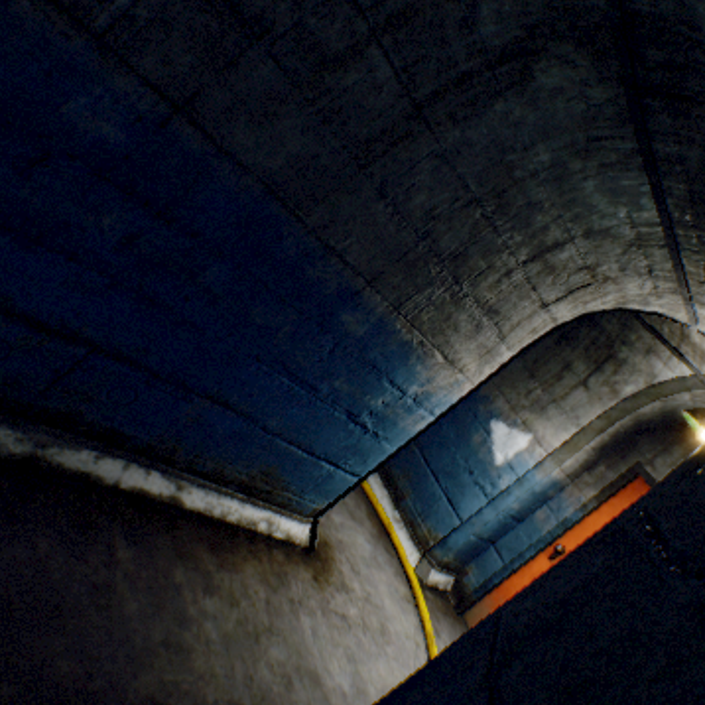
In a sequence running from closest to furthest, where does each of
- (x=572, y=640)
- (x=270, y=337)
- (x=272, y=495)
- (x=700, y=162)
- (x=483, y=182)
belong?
(x=572, y=640) < (x=700, y=162) < (x=483, y=182) < (x=270, y=337) < (x=272, y=495)

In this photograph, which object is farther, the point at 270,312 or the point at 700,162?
the point at 270,312

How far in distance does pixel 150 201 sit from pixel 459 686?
1868 mm

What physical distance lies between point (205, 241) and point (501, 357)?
220cm

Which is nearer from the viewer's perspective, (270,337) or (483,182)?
(483,182)

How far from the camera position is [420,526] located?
19.6ft

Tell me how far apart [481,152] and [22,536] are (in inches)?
97.1

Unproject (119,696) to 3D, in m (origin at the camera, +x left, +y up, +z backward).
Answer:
(0.84, -1.25, -2.56)

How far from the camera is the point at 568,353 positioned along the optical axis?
5.82m

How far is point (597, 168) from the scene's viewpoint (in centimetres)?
284

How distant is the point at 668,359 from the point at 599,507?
63.0 inches

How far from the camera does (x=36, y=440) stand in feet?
9.54

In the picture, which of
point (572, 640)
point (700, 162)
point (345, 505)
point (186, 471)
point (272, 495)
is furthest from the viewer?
point (345, 505)

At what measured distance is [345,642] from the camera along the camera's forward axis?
4.11 meters

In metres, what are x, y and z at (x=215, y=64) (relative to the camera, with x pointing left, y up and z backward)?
(0.43, 0.93, -1.99)

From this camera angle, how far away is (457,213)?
3.02m

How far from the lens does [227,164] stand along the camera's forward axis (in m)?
2.31

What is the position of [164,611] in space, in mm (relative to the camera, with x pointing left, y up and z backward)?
(819, -1133, -3034)

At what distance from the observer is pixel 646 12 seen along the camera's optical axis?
6.37 ft

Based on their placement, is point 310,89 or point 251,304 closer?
point 310,89

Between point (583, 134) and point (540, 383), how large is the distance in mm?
3547

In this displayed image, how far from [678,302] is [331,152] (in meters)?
2.49

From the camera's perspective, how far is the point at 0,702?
2.21 m
